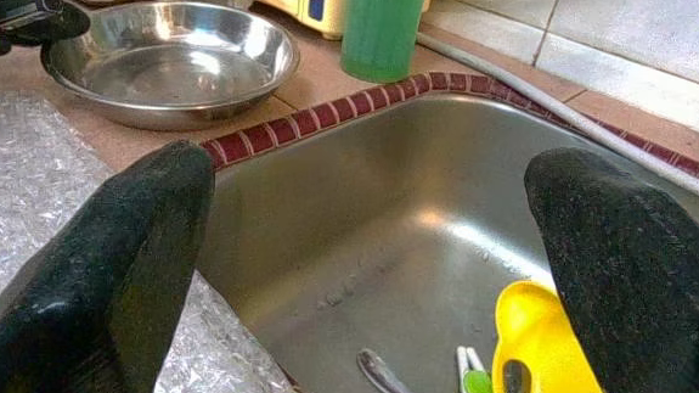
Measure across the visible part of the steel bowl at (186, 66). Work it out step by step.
Real span ≈ 15.0 cm
Opposite edges: (44, 66), (297, 66)
Apparent span = 297 - 44 = 253 px
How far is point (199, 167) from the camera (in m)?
0.09
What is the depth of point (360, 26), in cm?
37.5
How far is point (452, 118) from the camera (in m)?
0.41
